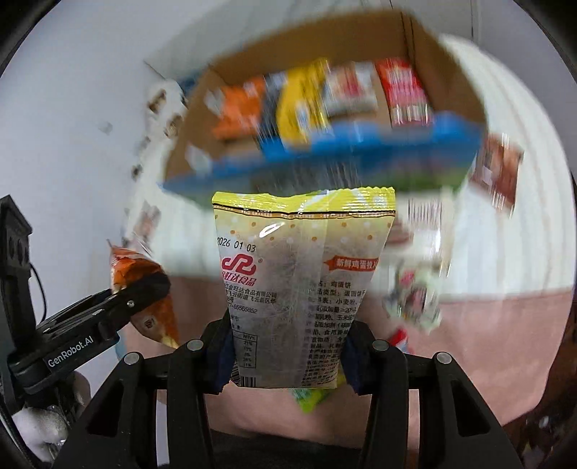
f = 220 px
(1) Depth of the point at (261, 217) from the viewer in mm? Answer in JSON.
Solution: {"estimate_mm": 77}
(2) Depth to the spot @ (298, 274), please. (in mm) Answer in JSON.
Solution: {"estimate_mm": 81}
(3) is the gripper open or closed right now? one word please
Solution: closed
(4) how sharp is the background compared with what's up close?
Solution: the background is blurry while the things up close look much sharper.
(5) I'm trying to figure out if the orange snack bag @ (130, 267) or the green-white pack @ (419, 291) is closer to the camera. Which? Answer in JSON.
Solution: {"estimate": "orange snack bag"}
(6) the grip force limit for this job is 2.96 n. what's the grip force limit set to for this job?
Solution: the grip force limit is 2.96 n.
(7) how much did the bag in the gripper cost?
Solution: can't tell from the photo
